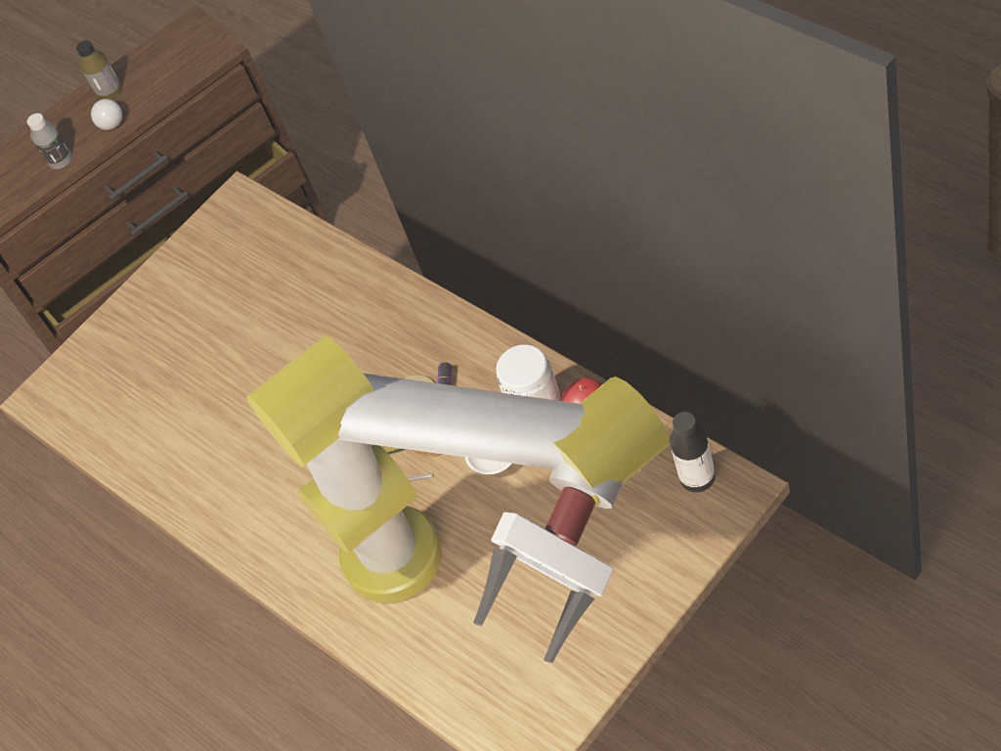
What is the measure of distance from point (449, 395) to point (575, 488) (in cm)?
18.7

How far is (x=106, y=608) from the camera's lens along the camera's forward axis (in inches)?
133.15

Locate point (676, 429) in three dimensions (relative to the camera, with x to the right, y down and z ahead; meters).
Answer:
(0.232, 0.071, 2.322)

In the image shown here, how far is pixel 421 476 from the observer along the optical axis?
253.5cm

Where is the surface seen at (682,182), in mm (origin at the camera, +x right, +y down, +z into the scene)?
(262, -278, 2545)

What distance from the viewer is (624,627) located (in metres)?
2.34

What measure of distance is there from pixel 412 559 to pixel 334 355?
0.47 m

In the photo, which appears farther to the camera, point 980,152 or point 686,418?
point 980,152

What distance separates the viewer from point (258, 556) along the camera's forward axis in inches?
99.41

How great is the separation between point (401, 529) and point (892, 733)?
3.337 feet

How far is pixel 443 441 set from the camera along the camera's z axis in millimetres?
2076

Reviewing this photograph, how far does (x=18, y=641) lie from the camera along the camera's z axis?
11.100 feet

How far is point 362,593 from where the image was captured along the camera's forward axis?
2.43 m

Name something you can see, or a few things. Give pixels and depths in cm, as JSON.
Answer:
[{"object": "bottle", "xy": [691, 454], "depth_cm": 234.7}]

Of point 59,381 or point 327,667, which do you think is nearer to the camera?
point 59,381

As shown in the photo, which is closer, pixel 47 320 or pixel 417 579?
pixel 417 579

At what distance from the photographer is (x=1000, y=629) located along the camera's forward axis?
116.93 inches

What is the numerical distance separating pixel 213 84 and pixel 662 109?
47.70 inches
